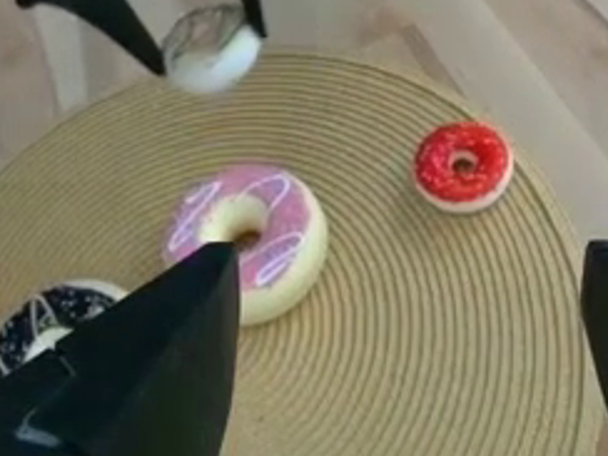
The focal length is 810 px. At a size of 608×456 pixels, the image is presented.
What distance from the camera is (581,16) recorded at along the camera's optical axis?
453mm

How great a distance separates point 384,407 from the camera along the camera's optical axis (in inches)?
14.54

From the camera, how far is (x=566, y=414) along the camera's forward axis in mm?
348

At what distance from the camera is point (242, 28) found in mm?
363

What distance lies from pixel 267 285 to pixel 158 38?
21.9 centimetres

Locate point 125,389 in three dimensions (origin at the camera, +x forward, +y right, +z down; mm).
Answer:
(69, -14, 13)

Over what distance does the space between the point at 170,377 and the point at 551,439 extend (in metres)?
0.30

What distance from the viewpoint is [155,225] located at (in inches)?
17.61

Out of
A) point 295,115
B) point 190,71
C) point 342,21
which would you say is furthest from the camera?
point 342,21

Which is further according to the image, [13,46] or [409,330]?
[13,46]

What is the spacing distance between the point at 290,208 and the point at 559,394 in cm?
15.0

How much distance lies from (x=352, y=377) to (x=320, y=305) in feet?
0.13

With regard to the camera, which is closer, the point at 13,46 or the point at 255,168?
the point at 255,168

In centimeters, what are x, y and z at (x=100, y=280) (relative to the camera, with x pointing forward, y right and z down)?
(43.7, -10.6, 2.6)

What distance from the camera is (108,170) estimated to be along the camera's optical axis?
0.47 meters

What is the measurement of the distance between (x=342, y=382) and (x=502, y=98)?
0.584 ft

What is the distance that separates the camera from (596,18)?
0.45m

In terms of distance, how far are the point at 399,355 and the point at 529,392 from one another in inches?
2.36

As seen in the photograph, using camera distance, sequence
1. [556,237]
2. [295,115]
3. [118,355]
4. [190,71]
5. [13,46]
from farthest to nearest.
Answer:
[13,46] → [295,115] → [556,237] → [190,71] → [118,355]

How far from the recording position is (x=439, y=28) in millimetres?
472

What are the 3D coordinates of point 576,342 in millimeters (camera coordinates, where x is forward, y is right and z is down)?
(361, 122, 51)

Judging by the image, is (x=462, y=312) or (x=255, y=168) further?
(x=255, y=168)

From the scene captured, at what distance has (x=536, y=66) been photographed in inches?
17.43
